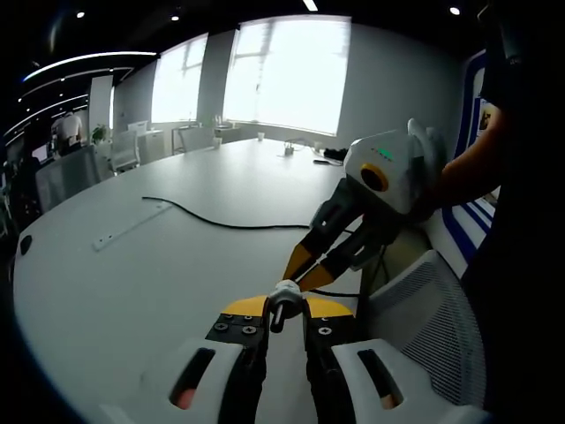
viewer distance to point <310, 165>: 118 centimetres
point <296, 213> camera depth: 59 centimetres
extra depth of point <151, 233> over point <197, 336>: 18 centimetres
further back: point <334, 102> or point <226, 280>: Point <334, 102>
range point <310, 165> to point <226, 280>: 100 centimetres
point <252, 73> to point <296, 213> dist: 283 centimetres
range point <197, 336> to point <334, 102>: 257 centimetres
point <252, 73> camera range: 229 centimetres
